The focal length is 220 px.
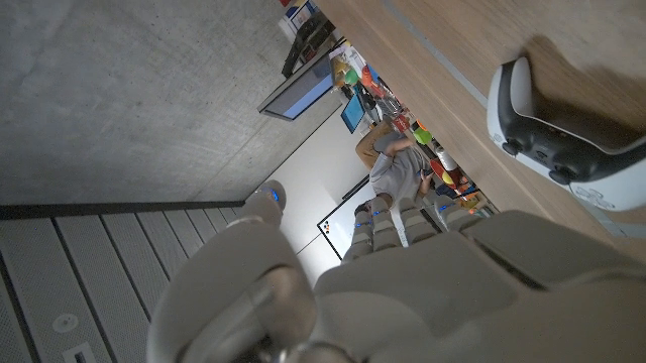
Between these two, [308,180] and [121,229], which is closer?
[121,229]

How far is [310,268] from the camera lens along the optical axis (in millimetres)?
2419

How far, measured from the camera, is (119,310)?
112.9 centimetres

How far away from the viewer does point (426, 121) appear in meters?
0.55

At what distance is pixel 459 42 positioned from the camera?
28.9 cm

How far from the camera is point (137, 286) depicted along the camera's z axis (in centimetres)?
125.5

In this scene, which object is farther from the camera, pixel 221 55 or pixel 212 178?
pixel 212 178

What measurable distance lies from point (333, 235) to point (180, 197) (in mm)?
1357

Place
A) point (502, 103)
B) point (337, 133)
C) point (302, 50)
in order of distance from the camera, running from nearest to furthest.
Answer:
point (502, 103), point (302, 50), point (337, 133)

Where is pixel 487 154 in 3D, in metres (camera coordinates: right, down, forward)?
(0.313, -0.067, 0.429)

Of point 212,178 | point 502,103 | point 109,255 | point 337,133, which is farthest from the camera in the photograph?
point 337,133

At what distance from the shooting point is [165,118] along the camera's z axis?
1.22 m

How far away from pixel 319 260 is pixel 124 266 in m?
1.58

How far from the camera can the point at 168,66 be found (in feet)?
3.39

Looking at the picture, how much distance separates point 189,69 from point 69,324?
1177 millimetres

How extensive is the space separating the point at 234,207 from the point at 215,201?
0.805 feet

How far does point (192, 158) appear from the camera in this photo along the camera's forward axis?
160.1cm

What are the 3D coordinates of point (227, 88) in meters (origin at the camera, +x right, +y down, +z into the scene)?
(-0.580, -0.577, 1.343)

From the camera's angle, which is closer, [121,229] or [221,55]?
[221,55]

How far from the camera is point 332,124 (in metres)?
2.44

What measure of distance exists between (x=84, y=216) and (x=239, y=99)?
3.535 ft

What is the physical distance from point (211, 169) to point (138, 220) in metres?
0.57

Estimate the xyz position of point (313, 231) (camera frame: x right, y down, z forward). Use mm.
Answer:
(-116, 387, 2433)
